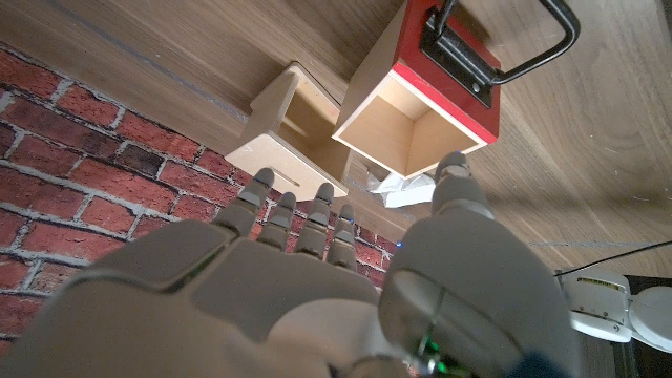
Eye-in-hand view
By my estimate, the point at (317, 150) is 0.45 metres from the camera.
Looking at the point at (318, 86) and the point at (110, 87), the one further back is the point at (110, 87).
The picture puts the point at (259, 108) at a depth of 0.37 metres.
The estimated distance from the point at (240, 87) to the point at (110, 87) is 0.36 metres.
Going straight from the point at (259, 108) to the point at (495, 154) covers 0.37 metres.
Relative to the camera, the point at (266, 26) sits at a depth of 0.28 metres.
